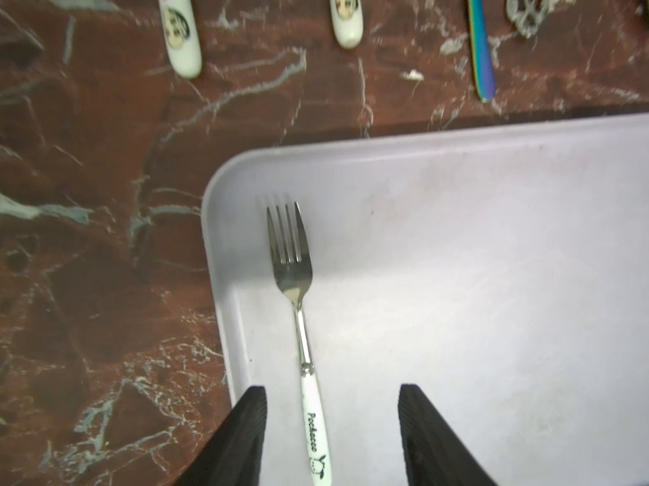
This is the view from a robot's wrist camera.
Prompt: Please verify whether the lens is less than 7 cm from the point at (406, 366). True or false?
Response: false

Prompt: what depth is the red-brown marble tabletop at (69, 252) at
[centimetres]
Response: 16 cm

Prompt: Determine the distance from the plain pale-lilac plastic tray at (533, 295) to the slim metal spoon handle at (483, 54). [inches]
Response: 6 in

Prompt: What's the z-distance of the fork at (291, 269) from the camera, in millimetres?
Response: 165 mm

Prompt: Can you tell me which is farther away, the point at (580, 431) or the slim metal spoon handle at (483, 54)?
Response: the point at (580, 431)

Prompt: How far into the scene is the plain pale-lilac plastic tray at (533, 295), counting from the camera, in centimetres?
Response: 18 cm

